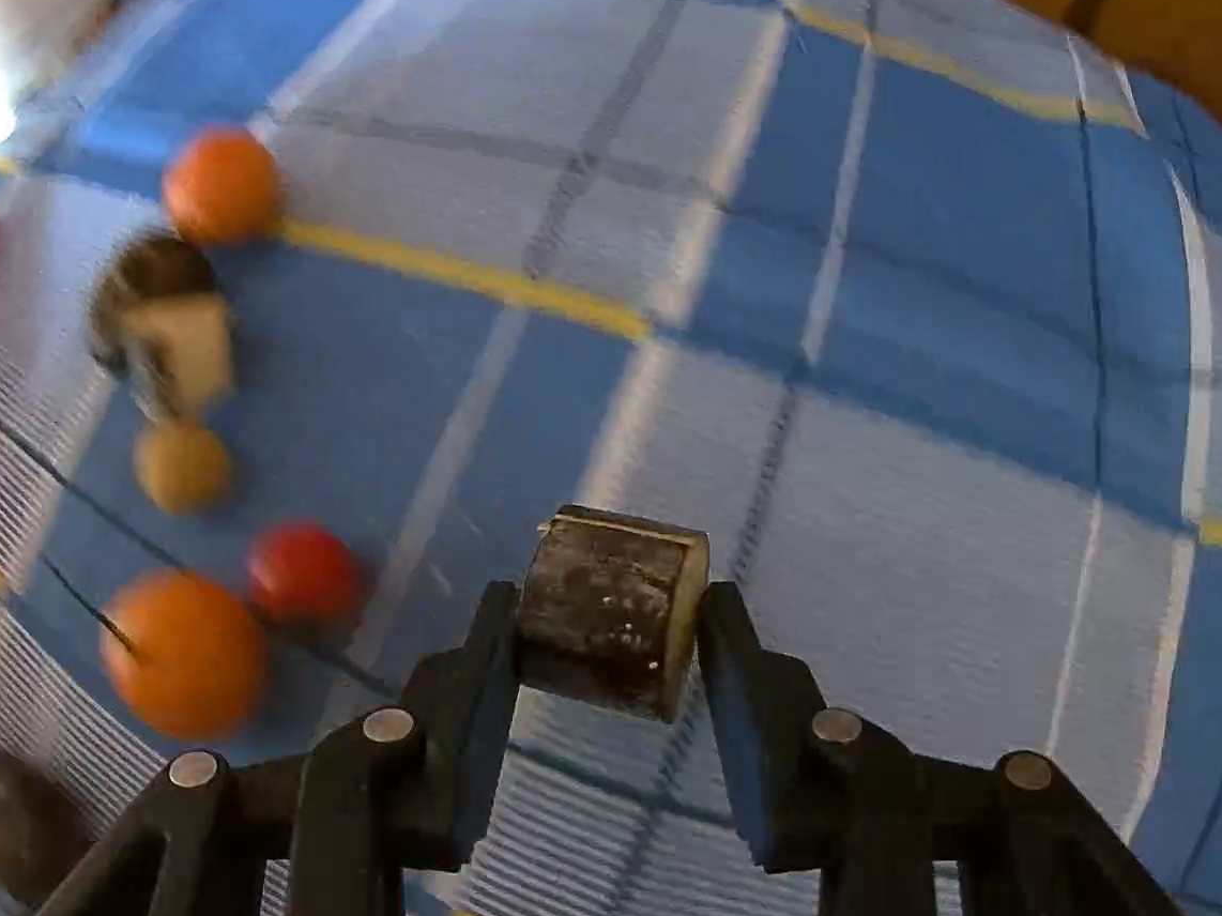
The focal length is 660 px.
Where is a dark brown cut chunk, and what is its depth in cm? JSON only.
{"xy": [609, 612], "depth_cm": 10.1}
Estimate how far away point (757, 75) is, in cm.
20.6
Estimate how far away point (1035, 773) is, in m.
0.06
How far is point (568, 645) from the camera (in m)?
0.10
